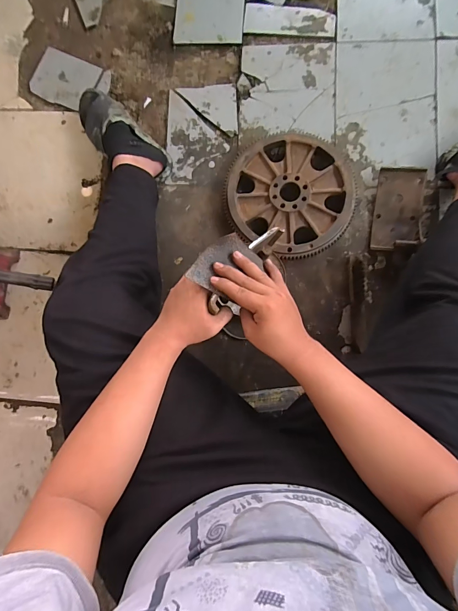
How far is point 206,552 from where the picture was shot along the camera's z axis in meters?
0.322

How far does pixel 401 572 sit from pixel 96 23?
49.96 inches

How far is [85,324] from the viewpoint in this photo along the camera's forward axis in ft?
1.630

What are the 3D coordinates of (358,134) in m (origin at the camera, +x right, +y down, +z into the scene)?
(0.322, -0.426, 0.816)

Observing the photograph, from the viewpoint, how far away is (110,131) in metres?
0.774

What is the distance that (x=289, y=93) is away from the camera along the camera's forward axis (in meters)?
0.835

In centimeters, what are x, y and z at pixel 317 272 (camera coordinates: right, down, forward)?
(22.0, -8.3, 81.6)

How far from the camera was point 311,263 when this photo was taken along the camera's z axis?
82.0 centimetres

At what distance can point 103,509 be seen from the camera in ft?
1.299

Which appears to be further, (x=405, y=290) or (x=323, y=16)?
(x=323, y=16)

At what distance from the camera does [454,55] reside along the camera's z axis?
2.613 feet

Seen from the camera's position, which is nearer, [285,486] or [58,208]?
[285,486]

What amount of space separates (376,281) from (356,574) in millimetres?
665

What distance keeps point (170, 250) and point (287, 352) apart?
49.1 cm

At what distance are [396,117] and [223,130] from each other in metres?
0.431

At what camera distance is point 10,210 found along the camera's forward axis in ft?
2.883

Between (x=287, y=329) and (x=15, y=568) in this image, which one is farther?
(x=287, y=329)

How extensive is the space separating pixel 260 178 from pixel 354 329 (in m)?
0.430

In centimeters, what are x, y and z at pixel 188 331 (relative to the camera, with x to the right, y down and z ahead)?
(-5.8, 3.7, 46.9)

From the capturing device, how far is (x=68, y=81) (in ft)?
2.855

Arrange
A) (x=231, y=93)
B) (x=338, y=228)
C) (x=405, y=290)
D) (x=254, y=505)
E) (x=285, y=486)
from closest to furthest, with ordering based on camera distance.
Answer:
(x=254, y=505), (x=285, y=486), (x=405, y=290), (x=338, y=228), (x=231, y=93)

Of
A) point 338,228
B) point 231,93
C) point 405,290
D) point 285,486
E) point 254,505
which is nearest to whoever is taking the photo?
point 254,505

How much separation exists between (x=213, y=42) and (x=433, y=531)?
1086mm
